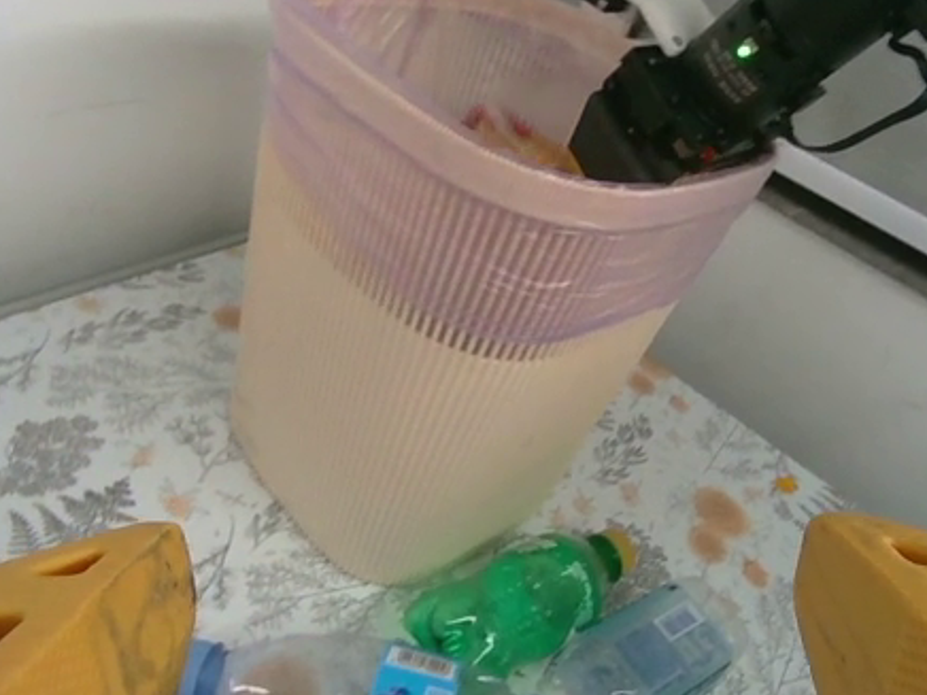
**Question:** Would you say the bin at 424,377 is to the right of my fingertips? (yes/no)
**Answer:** no

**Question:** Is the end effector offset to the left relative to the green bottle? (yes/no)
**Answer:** yes

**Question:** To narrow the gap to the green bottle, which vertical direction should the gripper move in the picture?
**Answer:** down

